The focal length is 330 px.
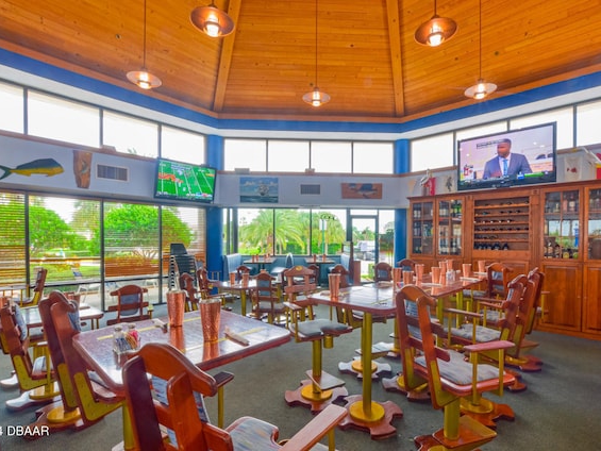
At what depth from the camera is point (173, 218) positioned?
7568 mm

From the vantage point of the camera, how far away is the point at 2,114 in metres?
5.23

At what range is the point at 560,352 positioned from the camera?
428 cm

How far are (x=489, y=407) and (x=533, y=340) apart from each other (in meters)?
2.65

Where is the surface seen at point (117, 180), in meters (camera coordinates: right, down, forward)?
(-3.51, -0.87, 6.31)

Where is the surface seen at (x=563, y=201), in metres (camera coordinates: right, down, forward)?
(4.34, -0.39, 5.37)

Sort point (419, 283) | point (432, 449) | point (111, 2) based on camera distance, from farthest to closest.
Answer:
point (111, 2) → point (419, 283) → point (432, 449)

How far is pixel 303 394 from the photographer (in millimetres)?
3088

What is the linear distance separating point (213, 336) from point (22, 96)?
243 inches

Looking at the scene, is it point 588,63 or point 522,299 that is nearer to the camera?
point 522,299

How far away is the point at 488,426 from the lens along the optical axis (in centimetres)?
259

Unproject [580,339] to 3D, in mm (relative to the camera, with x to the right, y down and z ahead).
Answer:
(4154, 1697, 4825)

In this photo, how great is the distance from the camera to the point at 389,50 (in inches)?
261

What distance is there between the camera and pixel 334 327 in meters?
3.06

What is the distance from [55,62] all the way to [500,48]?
7.65 m

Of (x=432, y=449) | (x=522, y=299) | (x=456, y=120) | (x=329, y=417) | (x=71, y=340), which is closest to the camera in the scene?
(x=329, y=417)

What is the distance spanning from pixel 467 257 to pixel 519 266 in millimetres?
878

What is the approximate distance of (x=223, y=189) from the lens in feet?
26.3

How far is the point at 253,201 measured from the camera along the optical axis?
8.00 m

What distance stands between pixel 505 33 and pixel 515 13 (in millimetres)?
351

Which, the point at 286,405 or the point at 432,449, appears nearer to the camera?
the point at 432,449

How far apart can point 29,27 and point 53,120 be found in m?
1.42

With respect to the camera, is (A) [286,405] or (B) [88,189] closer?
(A) [286,405]
